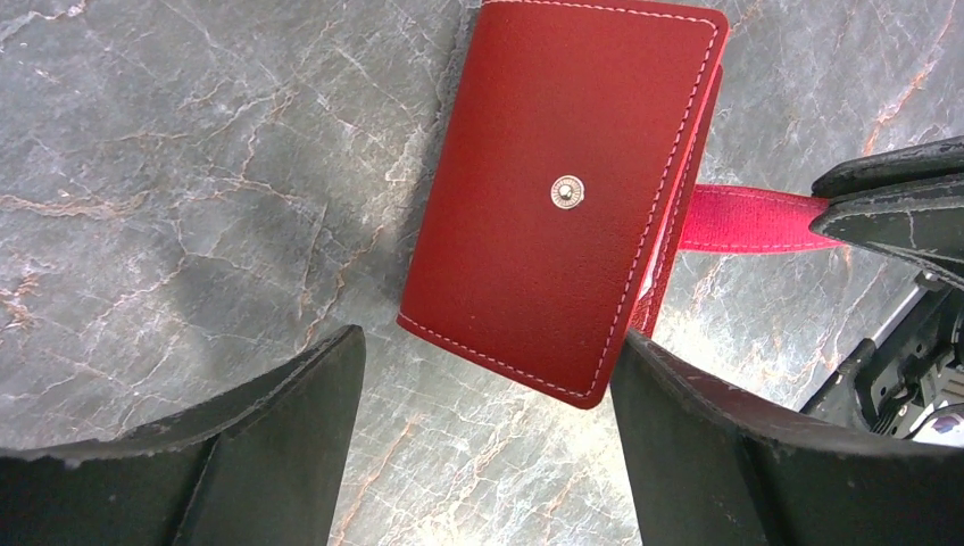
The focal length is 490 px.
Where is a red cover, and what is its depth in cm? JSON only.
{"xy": [587, 88], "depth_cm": 12.8}
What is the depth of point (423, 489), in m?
0.18
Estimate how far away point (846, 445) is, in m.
0.06
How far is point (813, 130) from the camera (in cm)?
23.9
